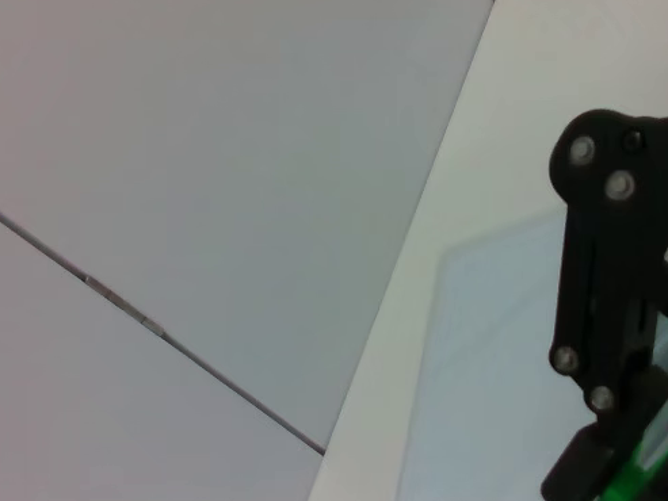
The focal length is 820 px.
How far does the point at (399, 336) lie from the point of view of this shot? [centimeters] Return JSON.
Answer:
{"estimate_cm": 49.9}
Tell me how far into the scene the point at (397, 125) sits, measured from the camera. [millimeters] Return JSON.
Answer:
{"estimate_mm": 572}
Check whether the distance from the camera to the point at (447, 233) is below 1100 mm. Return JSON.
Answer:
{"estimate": true}
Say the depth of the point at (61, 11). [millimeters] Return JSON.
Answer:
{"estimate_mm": 397}
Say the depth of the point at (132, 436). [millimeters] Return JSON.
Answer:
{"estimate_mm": 384}
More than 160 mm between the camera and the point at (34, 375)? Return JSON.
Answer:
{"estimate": true}
